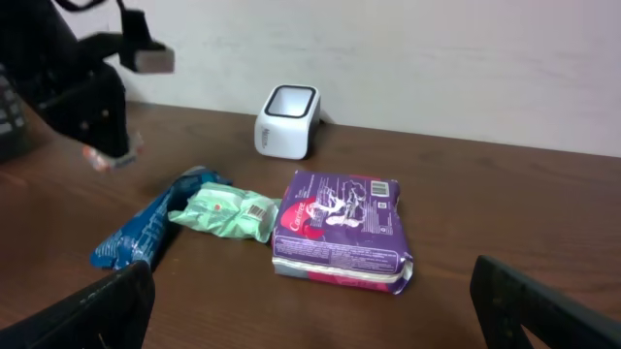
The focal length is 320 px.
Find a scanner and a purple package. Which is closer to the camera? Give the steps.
Scanner: at (286, 120), depth ≈ 47.7 cm
Purple package: at (340, 228), depth ≈ 28.2 cm
Depths: 28.2 < 47.7
Closer to the camera: purple package
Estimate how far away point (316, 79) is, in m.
0.590
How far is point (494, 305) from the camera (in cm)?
8.5
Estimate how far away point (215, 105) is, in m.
0.691
